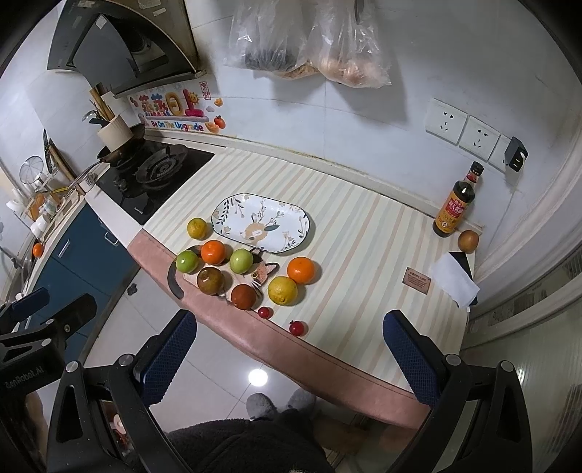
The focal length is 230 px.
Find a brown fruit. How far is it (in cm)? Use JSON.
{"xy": [243, 296], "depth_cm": 46.2}
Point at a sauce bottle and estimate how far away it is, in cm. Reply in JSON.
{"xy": [461, 196], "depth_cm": 41.5}
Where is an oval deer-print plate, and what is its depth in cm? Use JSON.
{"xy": [271, 225], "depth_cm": 60.2}
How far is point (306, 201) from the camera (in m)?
0.65
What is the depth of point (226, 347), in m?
1.18
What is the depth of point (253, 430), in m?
0.31
